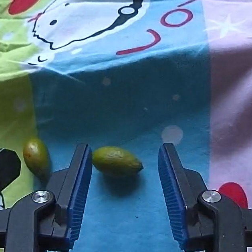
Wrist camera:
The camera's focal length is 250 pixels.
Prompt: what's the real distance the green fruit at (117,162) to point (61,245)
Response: 74 millimeters

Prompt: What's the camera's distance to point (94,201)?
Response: 154 millimeters

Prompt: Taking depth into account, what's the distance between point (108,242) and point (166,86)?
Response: 102 millimeters

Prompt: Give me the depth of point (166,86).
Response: 141 millimeters

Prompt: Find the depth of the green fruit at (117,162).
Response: 142 millimeters

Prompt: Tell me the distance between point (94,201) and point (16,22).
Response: 187 millimeters

